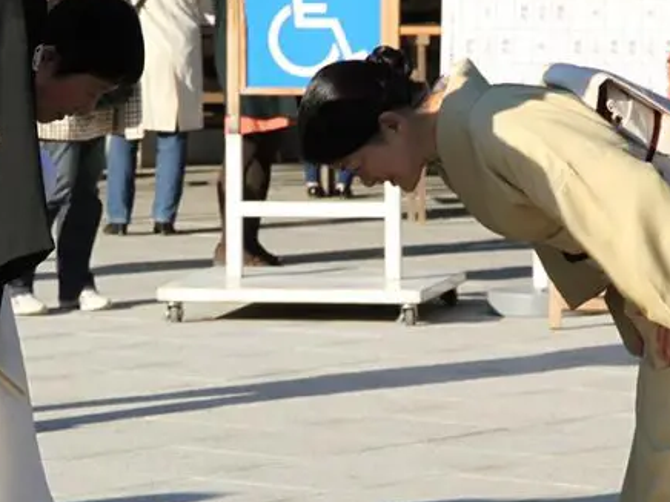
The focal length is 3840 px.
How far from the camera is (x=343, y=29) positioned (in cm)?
1439

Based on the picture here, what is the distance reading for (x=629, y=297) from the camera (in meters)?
6.65

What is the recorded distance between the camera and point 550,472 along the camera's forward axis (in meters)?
10.1

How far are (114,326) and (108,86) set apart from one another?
8322 mm

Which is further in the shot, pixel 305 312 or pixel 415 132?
pixel 305 312

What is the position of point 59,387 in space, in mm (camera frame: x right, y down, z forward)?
(-879, 436, 12228)

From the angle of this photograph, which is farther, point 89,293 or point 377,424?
point 89,293

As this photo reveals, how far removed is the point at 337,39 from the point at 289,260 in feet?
9.77

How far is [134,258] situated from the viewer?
17.6 meters

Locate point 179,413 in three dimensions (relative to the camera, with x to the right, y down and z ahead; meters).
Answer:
(-0.47, 0.49, 11.50)

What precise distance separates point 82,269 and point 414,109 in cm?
810

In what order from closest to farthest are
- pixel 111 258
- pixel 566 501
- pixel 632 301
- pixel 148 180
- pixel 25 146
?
pixel 25 146, pixel 632 301, pixel 566 501, pixel 111 258, pixel 148 180

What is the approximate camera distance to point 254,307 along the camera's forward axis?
1528cm

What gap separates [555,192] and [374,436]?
4.34 m

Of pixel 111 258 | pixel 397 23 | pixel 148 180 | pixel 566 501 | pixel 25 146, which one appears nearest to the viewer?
pixel 25 146

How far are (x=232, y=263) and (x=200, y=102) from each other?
12.4 ft

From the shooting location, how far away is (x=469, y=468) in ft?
33.4

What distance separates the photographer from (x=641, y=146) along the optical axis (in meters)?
6.98

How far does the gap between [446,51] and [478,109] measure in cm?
837

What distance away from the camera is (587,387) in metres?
12.3

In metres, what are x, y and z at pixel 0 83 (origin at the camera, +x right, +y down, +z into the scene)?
(-0.48, -0.24, 5.55)

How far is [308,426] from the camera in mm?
11151

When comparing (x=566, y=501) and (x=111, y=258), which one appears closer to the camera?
(x=566, y=501)
